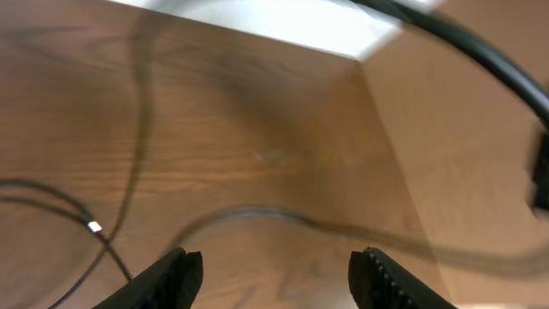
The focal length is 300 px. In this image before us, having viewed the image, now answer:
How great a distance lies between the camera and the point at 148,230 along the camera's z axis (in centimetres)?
42.5

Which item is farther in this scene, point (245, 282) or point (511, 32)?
point (511, 32)

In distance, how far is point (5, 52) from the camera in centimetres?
39.5

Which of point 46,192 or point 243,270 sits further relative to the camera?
point 243,270

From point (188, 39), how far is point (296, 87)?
0.28 meters

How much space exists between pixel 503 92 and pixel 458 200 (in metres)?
0.29

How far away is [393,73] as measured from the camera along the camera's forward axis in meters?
0.92

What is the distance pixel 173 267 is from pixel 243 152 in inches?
19.83

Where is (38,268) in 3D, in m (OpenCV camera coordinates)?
(-0.272, 0.131, 0.339)

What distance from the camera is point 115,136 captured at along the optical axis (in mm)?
444

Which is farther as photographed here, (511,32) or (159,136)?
(511,32)

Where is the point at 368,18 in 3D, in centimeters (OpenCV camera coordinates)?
(25.7, -36.9, 80.9)

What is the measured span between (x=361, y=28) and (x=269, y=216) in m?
0.61

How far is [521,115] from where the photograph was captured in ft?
2.24

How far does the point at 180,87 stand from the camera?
543 mm

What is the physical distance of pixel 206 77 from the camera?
0.59m

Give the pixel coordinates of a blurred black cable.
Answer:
(256, 214)

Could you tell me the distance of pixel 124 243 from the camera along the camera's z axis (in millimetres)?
400
